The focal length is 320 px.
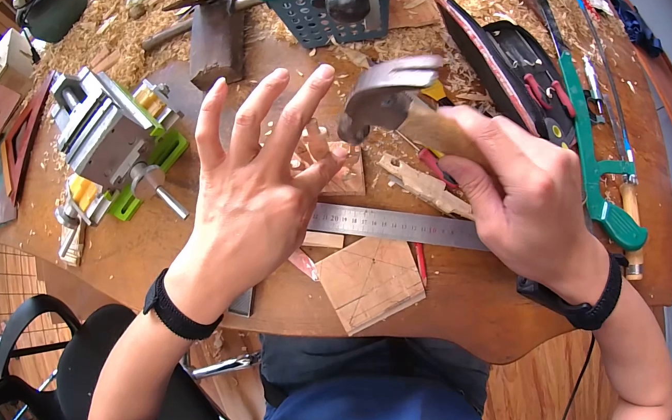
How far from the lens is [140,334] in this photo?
0.215 m

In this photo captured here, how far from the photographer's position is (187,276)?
0.699 ft

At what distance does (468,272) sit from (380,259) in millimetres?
100

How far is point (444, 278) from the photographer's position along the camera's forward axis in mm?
317

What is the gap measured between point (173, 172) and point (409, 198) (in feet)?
0.911

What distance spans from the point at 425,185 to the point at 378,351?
0.257 meters

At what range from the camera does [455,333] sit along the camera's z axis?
0.304m

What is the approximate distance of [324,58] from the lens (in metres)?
0.370

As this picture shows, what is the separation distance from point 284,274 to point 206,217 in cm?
12.4

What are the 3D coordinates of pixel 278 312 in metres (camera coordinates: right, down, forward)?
(-0.060, 0.106, 0.316)

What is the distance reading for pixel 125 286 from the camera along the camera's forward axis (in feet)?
1.061

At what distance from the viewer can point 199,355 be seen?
3.262 ft

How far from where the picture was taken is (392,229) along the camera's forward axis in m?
0.312

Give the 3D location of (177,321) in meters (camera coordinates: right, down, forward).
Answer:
(-0.120, 0.083, 0.209)

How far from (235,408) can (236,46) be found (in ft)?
3.727

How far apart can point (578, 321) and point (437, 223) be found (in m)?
0.170

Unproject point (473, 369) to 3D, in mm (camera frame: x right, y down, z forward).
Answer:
(226, 253, 434)

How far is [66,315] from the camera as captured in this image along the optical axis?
0.535 m
